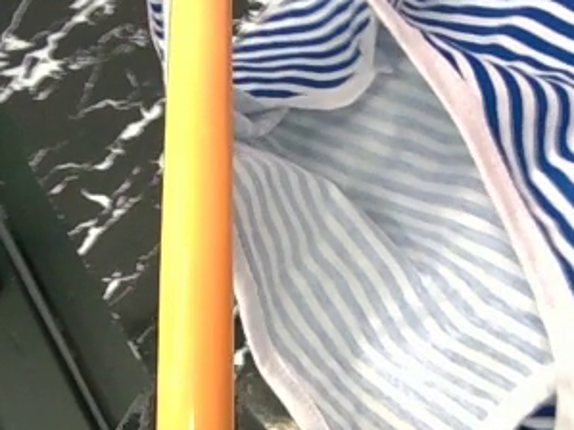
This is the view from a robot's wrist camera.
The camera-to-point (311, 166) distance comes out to 345 mm.
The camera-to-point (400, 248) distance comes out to 324 mm.
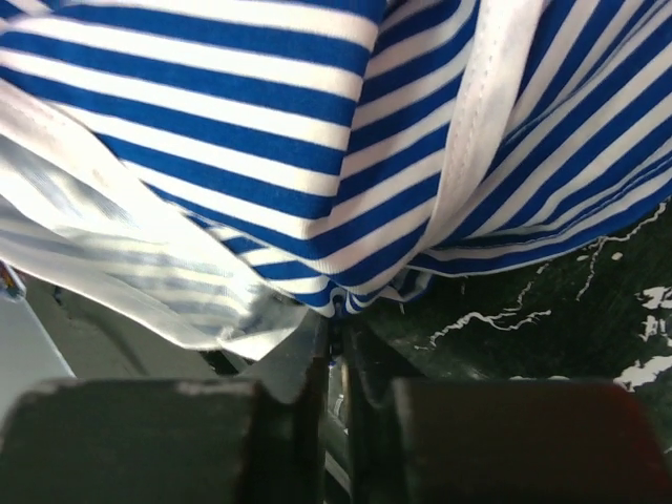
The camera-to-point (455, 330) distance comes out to 149 mm.
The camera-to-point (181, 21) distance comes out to 86 mm.
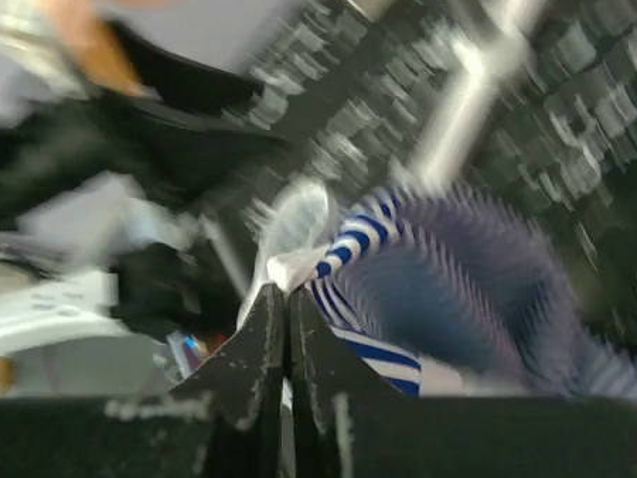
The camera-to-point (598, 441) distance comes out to 33 mm.
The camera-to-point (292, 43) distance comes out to 707 mm.
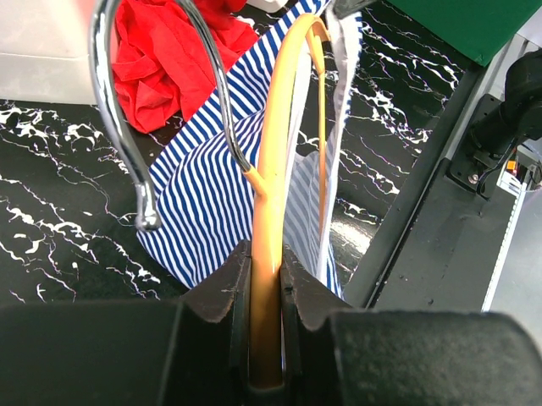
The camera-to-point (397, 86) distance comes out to 536 mm.
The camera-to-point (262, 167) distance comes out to 129 mm.
